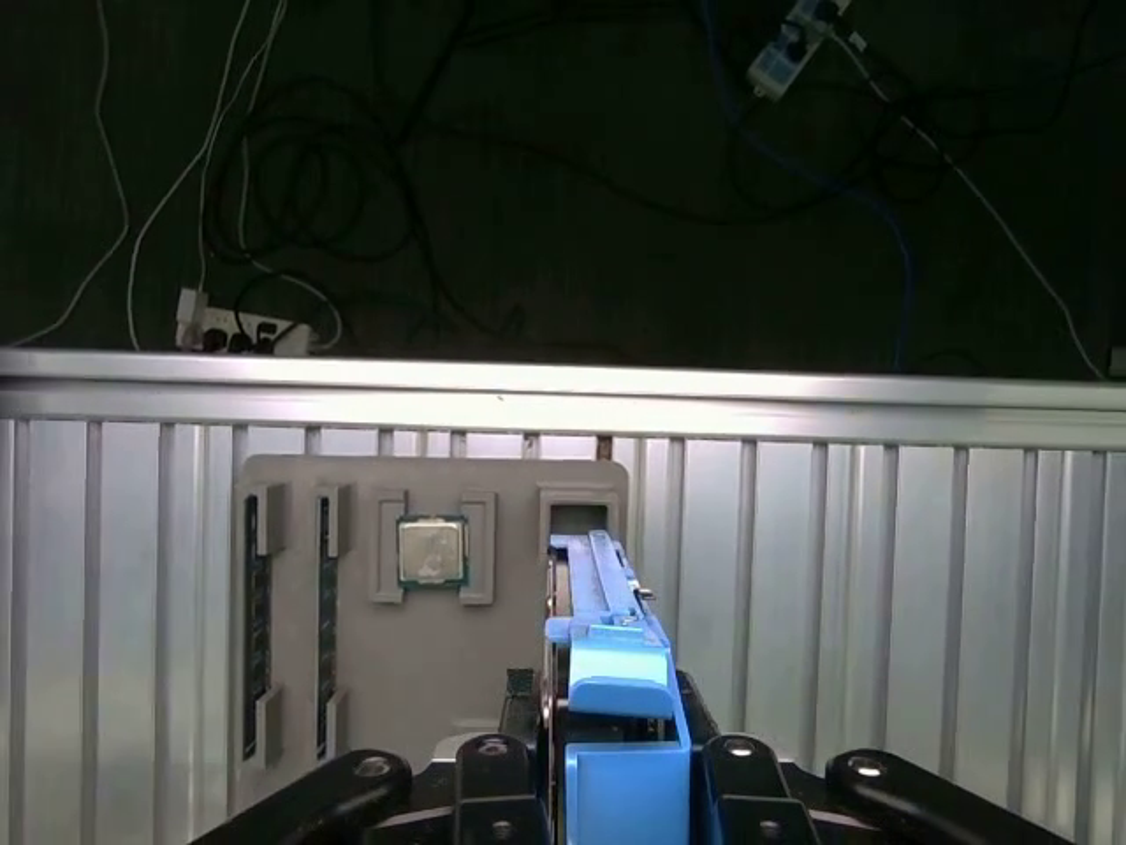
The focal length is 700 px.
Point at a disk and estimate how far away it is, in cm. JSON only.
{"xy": [609, 659], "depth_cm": 13.2}
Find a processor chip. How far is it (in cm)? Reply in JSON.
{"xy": [431, 553], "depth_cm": 36.0}
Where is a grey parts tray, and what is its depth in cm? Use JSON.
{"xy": [431, 705], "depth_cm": 37.5}
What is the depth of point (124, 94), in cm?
120.4
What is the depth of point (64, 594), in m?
0.38
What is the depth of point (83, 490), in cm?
37.6
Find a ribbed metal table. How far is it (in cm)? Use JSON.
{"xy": [880, 581], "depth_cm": 38.5}
